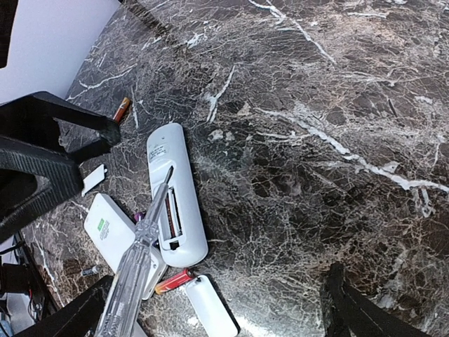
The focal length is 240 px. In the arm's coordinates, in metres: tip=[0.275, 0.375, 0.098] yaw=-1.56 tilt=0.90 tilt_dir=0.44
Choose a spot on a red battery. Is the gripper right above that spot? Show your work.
Red battery: pixel (186, 275)
Where the gripper would land: (273, 273)
Gap right in the picture ~ -0.073 m
Gap up in the picture ~ -0.004 m
Picture right, in the arm's axes = (cos(yaw), sin(yaw)) = (cos(-1.56), sin(-1.56)) = (0.011, -1.000)
Picture up, in the arm's axes = (-sin(yaw), cos(yaw)) = (1.000, 0.011)
Move = gap right * picture right + gap up * picture up = -0.073 * (0.011, -1.000) + (-0.004) * (1.000, 0.011) = (-0.005, 0.073) m
New position = tip + move = (0.275, 0.375) + (-0.005, 0.073) = (0.270, 0.448) m
Length of the move = sqrt((-0.005)**2 + 0.073**2) = 0.073 m
Lined up (within 0.02 m)? 0.073 >= 0.02, so no
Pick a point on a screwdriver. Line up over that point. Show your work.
Screwdriver: pixel (121, 312)
Where the gripper would land: (273, 273)
Gap right in the picture ~ -0.025 m
Gap up in the picture ~ -0.010 m
Picture right, in the arm's axes = (cos(yaw), sin(yaw)) = (cos(-1.56), sin(-1.56)) = (0.011, -1.000)
Picture up, in the arm's axes = (-sin(yaw), cos(yaw)) = (1.000, 0.011)
Move = gap right * picture right + gap up * picture up = -0.025 * (0.011, -1.000) + (-0.010) * (1.000, 0.011) = (-0.010, 0.025) m
New position = tip + move = (0.275, 0.375) + (-0.010, 0.025) = (0.265, 0.400) m
Length of the move = sqrt((-0.010)**2 + 0.025**2) = 0.027 m
Lined up to begin with (within 0.02 m)? 0.027 >= 0.02, so no
